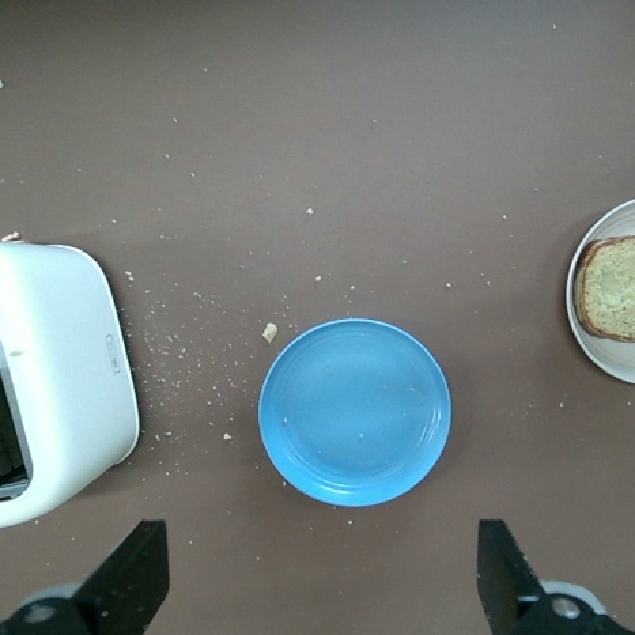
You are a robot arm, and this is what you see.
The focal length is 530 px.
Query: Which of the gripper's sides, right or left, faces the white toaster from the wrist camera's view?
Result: Left
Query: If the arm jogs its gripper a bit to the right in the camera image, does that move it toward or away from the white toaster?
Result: Away from
